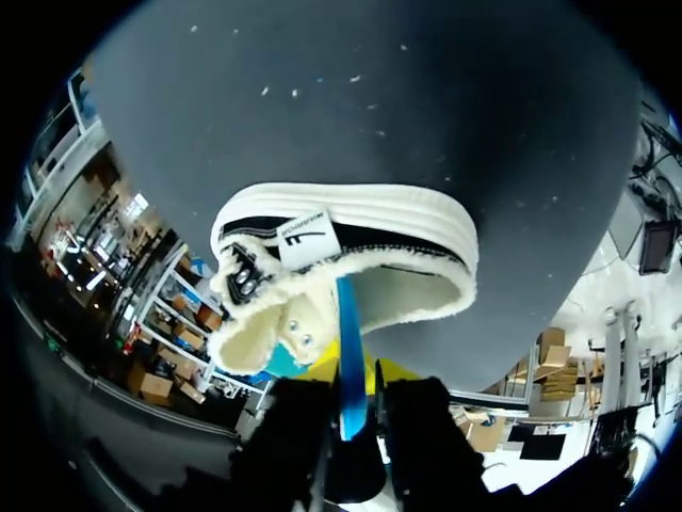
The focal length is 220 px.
* **farther one between the spot at x=181, y=266 and the spot at x=372, y=170:** The spot at x=181, y=266
* **the spot at x=245, y=193 distance to camera:** 17.3 cm
* **the spot at x=245, y=193 to the spot at x=508, y=226 straight line:** 20.7 cm
* **estimated depth of the spot at x=176, y=302:** 198.2 cm
* **the spot at x=258, y=145/the spot at x=508, y=226 farther from lens:** The spot at x=258, y=145
